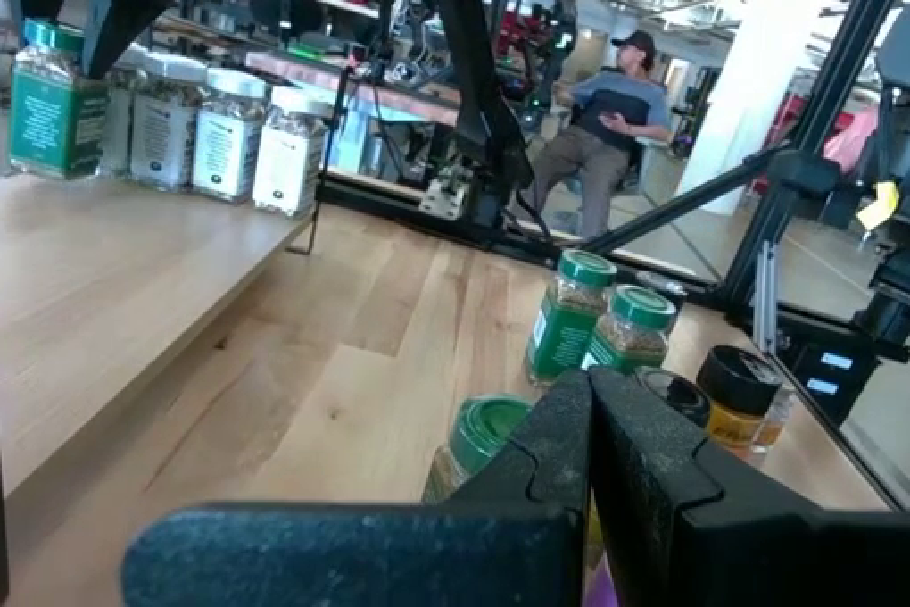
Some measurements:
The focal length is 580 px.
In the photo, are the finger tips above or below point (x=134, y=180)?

below

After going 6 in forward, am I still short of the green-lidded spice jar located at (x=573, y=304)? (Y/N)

Y

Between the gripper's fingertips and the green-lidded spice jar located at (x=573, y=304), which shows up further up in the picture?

the green-lidded spice jar located at (x=573, y=304)

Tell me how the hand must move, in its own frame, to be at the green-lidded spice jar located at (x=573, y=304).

0.9 in to the right, 4.2 in down, 12.6 in forward

